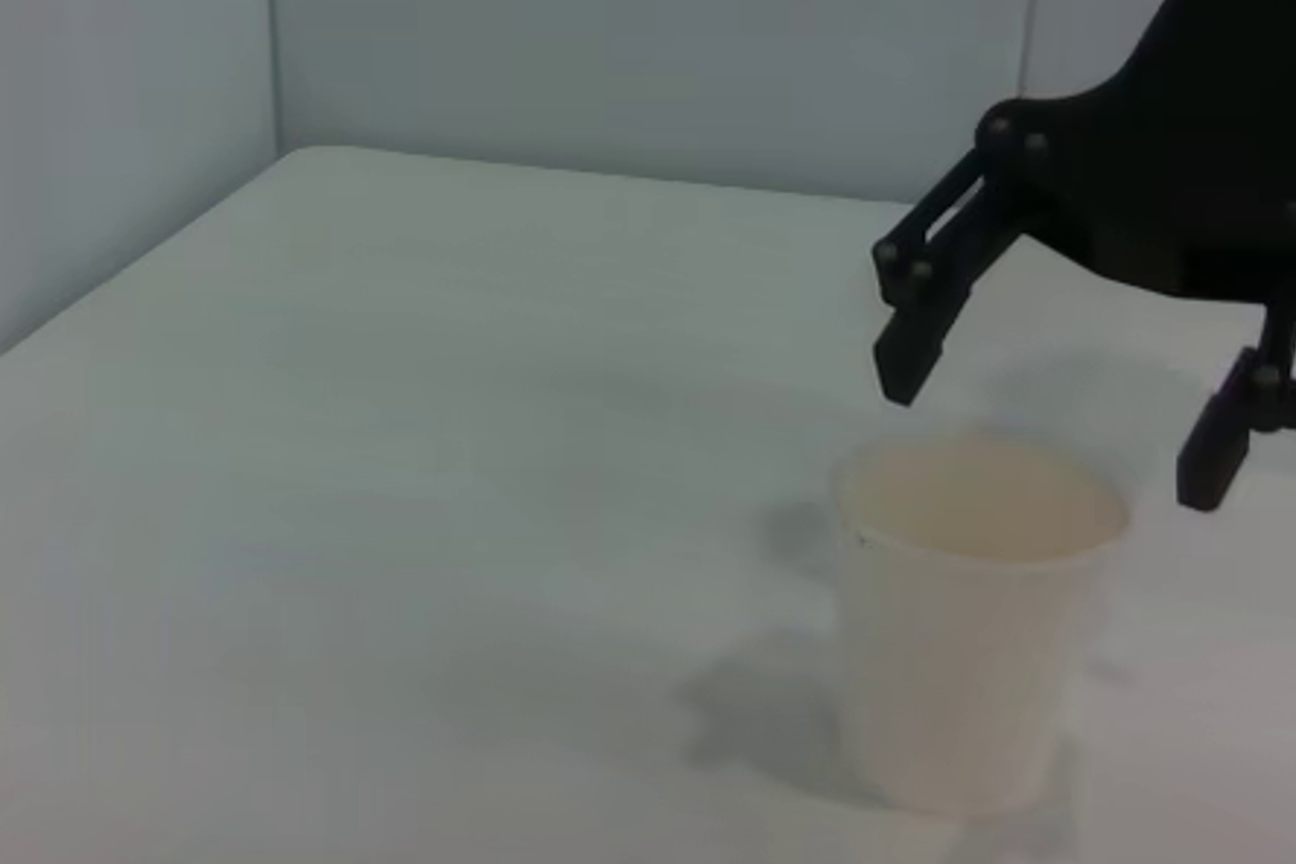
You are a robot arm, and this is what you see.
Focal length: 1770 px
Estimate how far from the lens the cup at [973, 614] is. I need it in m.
0.422 metres

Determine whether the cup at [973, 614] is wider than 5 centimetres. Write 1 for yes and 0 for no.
1

